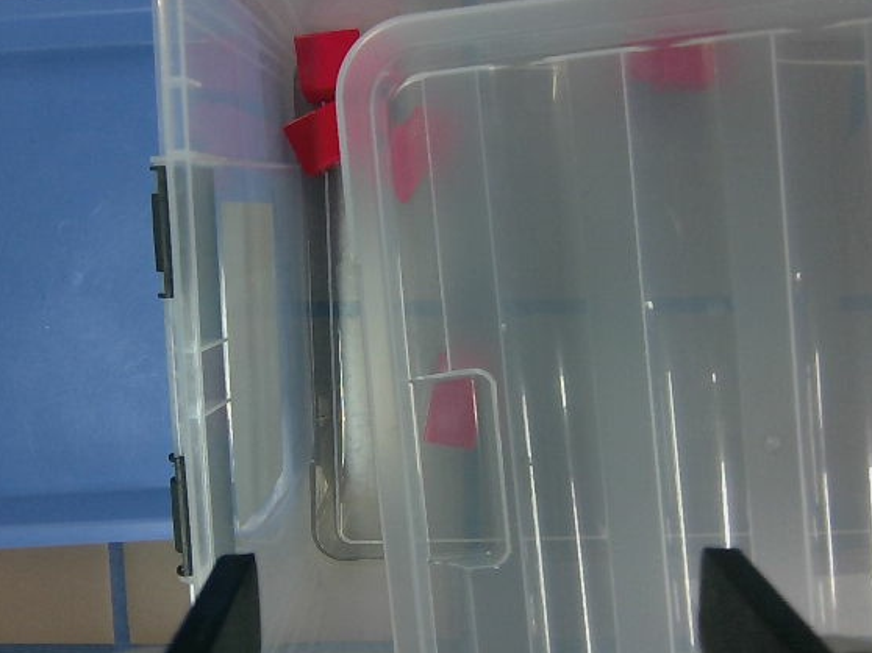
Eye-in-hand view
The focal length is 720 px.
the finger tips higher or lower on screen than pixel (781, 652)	higher
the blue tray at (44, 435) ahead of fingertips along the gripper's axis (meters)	0.305
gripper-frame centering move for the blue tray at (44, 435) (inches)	left by 10.2; down by 2.4
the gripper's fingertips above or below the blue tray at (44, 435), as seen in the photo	below
